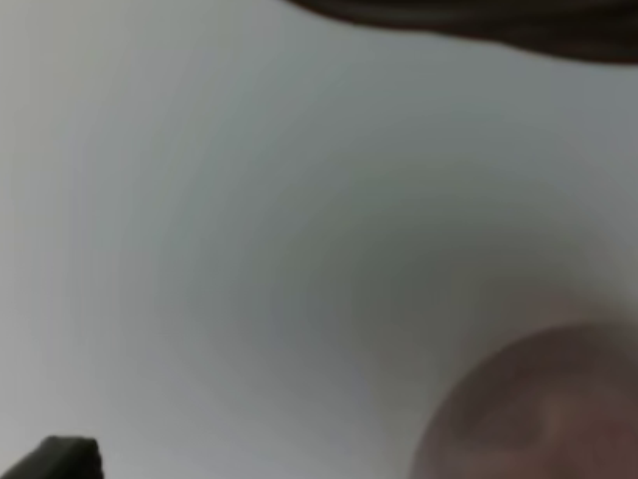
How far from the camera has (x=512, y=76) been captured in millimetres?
163

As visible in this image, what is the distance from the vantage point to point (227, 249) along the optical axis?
16.5cm

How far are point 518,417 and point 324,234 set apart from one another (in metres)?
0.046

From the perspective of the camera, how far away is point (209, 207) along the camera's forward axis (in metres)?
0.164

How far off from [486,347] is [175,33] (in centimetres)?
7.7

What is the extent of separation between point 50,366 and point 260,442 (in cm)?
3.9

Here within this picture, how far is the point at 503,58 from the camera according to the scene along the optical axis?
162 millimetres

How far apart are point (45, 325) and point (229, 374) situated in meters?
0.032

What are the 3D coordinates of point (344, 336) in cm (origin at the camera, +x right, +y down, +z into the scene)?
(0.5, 1.7, 16.6)

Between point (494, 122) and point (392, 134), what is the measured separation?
0.018 meters

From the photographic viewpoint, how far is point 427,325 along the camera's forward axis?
166mm

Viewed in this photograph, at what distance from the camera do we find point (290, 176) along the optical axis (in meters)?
0.164

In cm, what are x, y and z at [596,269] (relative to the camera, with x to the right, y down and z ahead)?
(4.9, 0.5, 16.6)

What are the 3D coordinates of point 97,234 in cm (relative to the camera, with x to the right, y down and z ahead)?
(-3.8, -0.1, 16.4)

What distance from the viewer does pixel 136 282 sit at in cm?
16.5

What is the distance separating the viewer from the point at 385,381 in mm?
167

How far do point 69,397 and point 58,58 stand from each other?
58 mm

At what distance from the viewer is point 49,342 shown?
16.6 cm
